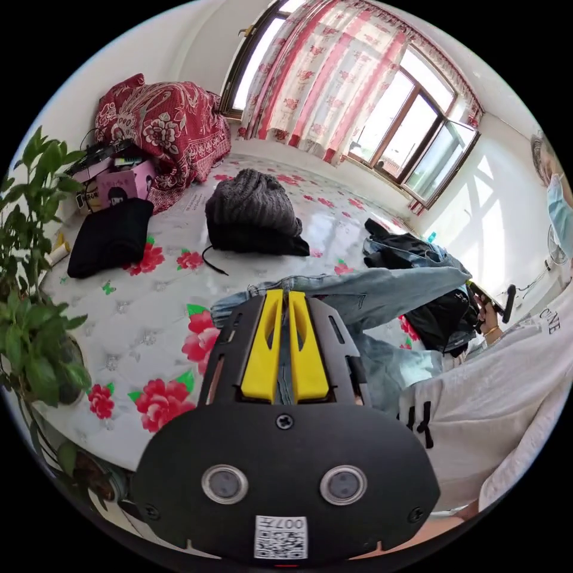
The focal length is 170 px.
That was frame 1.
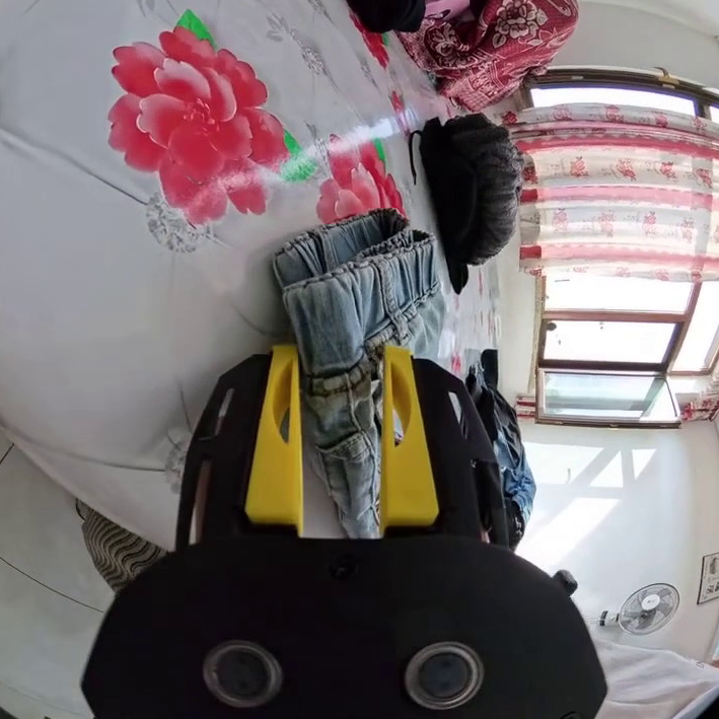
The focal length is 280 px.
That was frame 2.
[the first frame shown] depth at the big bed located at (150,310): 0.30m
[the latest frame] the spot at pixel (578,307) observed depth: 1.94m
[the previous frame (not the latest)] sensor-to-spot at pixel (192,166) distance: 0.57m
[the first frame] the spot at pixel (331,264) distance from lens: 0.63m
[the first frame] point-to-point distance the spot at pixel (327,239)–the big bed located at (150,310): 0.72m
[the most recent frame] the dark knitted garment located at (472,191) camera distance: 0.40m
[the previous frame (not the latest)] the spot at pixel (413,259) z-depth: 0.76m
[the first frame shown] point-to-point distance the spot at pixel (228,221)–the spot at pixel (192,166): 0.49m
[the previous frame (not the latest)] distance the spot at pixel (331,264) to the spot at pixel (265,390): 0.62m
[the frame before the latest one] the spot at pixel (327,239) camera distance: 0.75m
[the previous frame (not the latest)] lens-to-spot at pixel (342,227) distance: 0.90m
